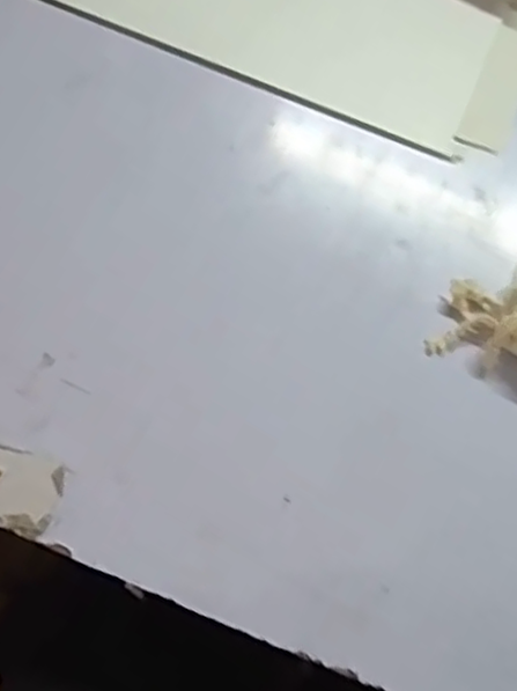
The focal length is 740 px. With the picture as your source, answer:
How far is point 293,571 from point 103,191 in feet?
0.74

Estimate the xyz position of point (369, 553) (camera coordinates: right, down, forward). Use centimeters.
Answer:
(5.4, 9.9, 36.3)

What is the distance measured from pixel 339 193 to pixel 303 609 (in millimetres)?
217

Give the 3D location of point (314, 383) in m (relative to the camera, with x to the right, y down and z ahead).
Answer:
(0.030, 0.019, 0.390)

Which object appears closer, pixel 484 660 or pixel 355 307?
pixel 484 660

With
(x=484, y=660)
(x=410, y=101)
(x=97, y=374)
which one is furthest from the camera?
(x=410, y=101)

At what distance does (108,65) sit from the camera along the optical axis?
434 millimetres

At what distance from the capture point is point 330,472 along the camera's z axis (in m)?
0.38

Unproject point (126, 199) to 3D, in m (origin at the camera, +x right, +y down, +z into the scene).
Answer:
(-0.073, -0.082, 0.414)

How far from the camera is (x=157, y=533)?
36.9 cm

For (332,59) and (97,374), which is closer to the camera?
(97,374)

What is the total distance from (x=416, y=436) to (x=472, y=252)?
0.11 metres

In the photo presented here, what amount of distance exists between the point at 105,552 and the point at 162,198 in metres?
0.19

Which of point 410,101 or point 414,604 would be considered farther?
point 410,101

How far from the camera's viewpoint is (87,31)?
17.21 inches

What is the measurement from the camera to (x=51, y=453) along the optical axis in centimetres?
37.5

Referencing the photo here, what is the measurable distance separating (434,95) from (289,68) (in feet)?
0.33

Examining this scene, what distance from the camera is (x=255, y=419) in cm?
38.6

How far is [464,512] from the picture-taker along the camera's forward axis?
1.206 feet

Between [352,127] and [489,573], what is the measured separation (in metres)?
0.25

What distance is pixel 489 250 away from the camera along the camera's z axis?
403mm

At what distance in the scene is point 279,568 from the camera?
362 mm

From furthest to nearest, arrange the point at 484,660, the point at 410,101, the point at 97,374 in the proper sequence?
the point at 410,101 > the point at 97,374 > the point at 484,660
